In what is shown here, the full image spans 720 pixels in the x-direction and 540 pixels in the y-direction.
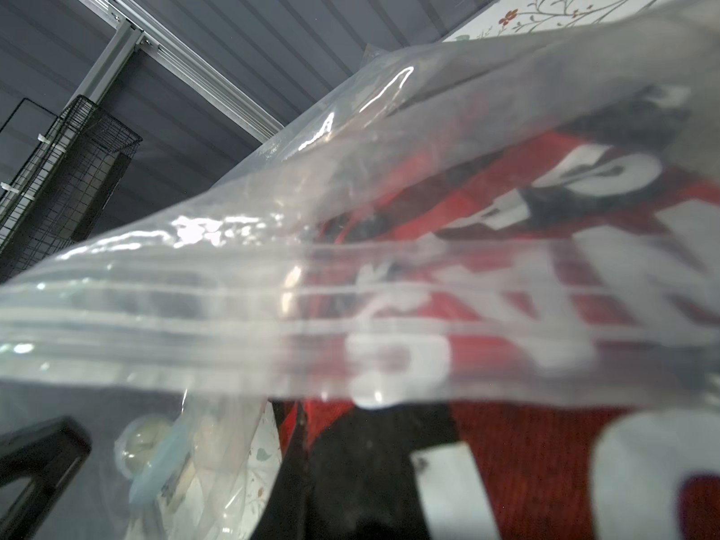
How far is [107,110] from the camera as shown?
0.509 m

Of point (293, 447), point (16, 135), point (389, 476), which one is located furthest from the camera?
point (16, 135)

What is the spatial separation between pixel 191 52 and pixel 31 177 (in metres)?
0.362

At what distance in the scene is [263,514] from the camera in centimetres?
6.0

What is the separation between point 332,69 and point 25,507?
0.619 m

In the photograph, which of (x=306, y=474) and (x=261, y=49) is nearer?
(x=306, y=474)

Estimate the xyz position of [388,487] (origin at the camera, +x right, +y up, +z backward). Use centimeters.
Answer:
(0.5, -3.9, -6.1)

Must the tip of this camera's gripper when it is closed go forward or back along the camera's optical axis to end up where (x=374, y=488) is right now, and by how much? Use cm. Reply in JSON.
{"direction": "back", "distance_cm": 3.5}

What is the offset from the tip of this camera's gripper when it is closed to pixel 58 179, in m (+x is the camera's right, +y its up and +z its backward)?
(-0.499, 0.192, -0.363)

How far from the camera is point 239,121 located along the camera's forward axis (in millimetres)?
664

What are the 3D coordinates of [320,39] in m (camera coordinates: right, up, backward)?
(-0.069, 0.361, -0.498)

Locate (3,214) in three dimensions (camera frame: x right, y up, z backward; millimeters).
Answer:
(-546, 79, -409)

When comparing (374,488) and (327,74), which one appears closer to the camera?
(374,488)

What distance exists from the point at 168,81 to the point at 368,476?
759 millimetres

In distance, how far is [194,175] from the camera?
1.977ft

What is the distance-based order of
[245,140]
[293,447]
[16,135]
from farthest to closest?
[245,140]
[16,135]
[293,447]

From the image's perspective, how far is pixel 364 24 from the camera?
1.506ft

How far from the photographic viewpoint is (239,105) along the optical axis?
0.654m

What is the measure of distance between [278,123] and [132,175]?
13.12 inches

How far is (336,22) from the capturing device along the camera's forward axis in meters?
0.467

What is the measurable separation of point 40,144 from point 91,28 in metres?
0.229

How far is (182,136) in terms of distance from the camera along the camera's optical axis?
0.590 m

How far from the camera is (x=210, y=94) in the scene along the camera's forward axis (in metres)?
0.618

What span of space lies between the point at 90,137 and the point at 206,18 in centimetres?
28.7

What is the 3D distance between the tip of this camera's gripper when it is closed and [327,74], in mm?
606

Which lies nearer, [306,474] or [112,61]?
[306,474]
